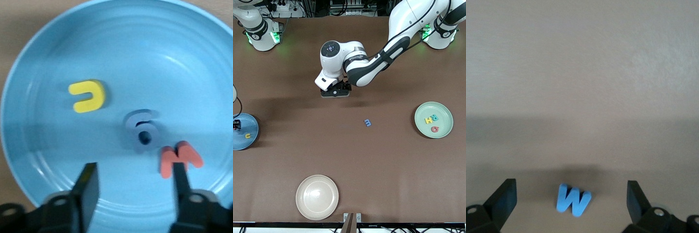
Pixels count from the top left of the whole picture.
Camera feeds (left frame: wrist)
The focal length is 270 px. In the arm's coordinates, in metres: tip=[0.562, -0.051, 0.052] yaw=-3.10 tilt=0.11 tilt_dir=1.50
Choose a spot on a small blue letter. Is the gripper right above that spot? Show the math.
Small blue letter: pixel (143, 130)
Going straight down, the gripper lands at: (139, 140)
Offset right in the image ≈ 0.003 m
Offset up in the image ≈ 0.009 m
Image right, in the arm's axes = (cos(yaw), sin(yaw)) = (cos(-3.10), sin(-3.10)) = (-0.999, -0.042)
Image up, in the arm's axes = (-sin(yaw), cos(yaw)) = (0.042, -0.999)
Move = offset right · image right + offset up · image up = 0.003 · (-0.999, -0.042) + 0.009 · (0.042, -0.999) = (-0.003, -0.009) m
New position = tip + move = (0.562, -0.051) + (-0.003, -0.009) = (0.559, -0.060) m
Distance to move = √((-0.003)² + (-0.009)²) = 0.009 m
Lined up (within 0.02 m)? 0.009 < 0.02, so yes
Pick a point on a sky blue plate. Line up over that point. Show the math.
Sky blue plate: pixel (206, 69)
Going straight down, the gripper lands at: (139, 140)
Offset right in the image ≈ 0.052 m
Offset up in the image ≈ 0.054 m
Image right, in the arm's axes = (cos(yaw), sin(yaw)) = (cos(-3.10), sin(-3.10)) = (-0.999, -0.042)
Image up, in the arm's axes = (-sin(yaw), cos(yaw)) = (0.042, -0.999)
Move = offset right · image right + offset up · image up = 0.052 · (-0.999, -0.042) + 0.054 · (0.042, -0.999) = (-0.050, -0.056) m
New position = tip + move = (0.562, -0.051) + (-0.050, -0.056) = (0.512, -0.107) m
Distance to move = √((-0.050)² + (-0.056)²) = 0.075 m
Lined up before the move (within 0.02 m)? 0.075 ≥ 0.02, so no
